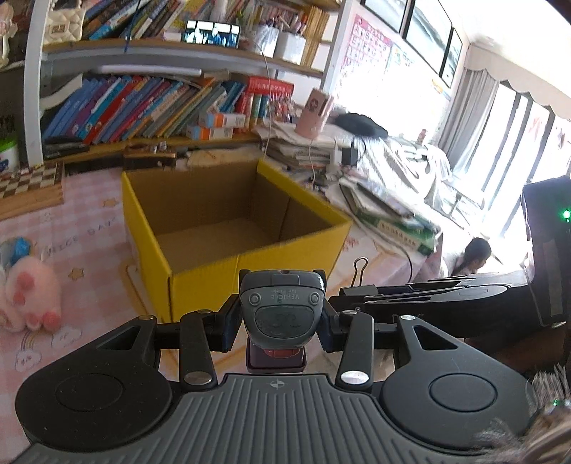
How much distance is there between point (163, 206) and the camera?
1.264 ft

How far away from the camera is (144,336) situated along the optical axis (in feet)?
0.247

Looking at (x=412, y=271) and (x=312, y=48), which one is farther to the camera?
(x=312, y=48)

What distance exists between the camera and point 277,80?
0.892m

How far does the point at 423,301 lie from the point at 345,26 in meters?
1.052

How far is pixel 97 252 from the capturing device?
34.3 cm

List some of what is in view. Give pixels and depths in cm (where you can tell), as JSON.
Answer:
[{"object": "pink checked tablecloth", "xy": [82, 243], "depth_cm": 34.7}, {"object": "bookshelf", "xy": [150, 107], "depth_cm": 63.5}, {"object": "open yellow cardboard box", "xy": [200, 264]}, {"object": "grey toy truck", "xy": [282, 311], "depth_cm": 10.8}, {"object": "pink plush toy", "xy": [29, 289]}, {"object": "pink cup", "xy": [312, 114], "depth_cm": 78.2}]

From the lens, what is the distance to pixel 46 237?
33.1 cm

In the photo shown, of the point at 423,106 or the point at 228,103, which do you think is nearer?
the point at 228,103

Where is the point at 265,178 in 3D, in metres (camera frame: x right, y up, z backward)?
(-0.017, 0.101, -0.449)

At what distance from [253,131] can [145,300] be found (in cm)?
73.7

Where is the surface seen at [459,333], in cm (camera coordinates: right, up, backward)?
(9.2, -4.8, -10.5)

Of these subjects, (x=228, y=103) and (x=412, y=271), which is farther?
(x=228, y=103)

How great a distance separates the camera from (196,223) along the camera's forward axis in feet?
1.467

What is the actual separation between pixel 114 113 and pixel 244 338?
0.664 metres

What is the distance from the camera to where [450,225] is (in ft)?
5.726

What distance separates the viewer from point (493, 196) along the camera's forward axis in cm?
290.2

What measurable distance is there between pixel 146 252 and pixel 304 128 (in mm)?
709
